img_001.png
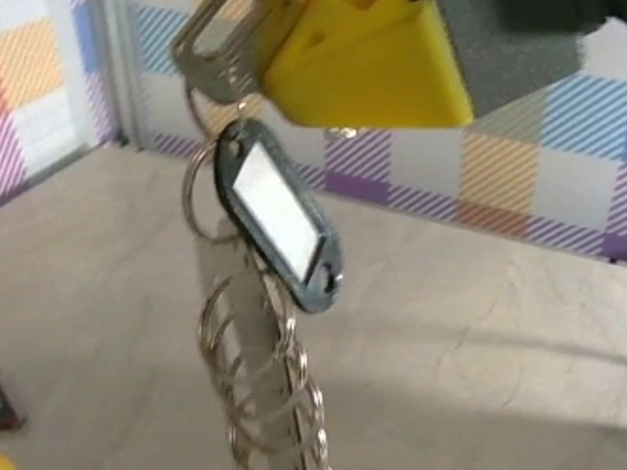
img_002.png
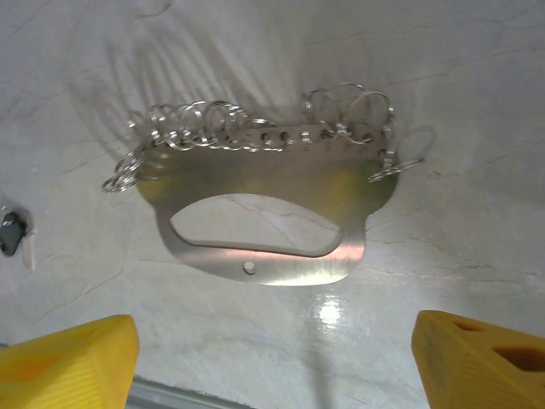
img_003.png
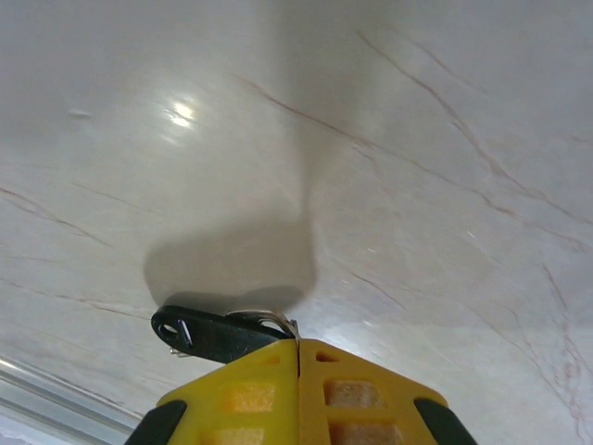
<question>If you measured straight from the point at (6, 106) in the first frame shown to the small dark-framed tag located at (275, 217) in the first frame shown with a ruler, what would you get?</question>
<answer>~817mm</answer>
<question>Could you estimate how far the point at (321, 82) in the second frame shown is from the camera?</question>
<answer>~149mm</answer>
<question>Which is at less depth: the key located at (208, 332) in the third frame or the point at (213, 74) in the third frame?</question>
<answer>The point at (213, 74) in the third frame</answer>
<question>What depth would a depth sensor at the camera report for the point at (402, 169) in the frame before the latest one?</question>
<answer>~143mm</answer>
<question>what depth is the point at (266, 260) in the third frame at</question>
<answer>~95mm</answer>
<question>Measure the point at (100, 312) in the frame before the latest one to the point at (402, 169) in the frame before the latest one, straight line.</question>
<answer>~233mm</answer>
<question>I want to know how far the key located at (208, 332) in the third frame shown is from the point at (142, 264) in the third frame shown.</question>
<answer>~28mm</answer>
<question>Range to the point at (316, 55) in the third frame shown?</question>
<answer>~64mm</answer>
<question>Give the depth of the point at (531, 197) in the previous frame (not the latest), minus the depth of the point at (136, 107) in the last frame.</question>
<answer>51mm</answer>
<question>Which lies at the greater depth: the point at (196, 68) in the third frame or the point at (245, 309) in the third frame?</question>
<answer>The point at (245, 309) in the third frame</answer>
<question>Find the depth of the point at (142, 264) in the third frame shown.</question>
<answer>~104mm</answer>
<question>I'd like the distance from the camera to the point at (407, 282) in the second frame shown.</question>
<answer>~152mm</answer>
